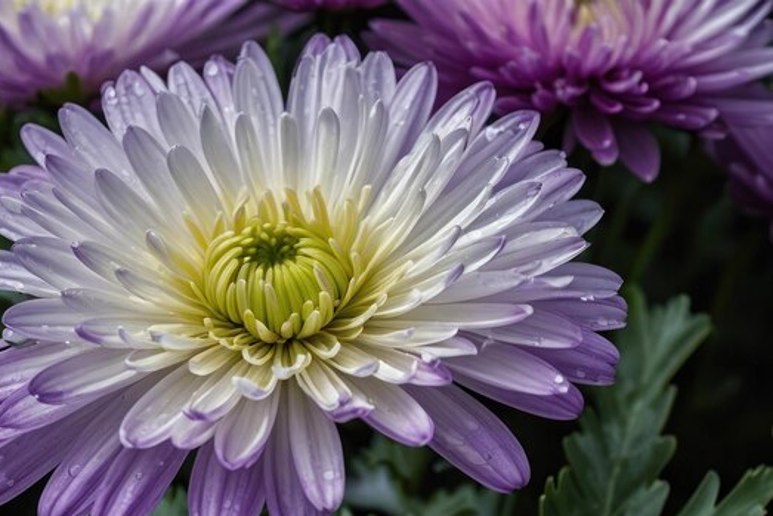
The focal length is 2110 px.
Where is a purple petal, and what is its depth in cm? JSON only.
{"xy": [314, 450], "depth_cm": 29.0}
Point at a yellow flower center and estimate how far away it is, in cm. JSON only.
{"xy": [274, 280], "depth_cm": 31.6}
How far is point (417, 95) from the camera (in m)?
0.325
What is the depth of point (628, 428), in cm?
35.9
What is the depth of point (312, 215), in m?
0.330
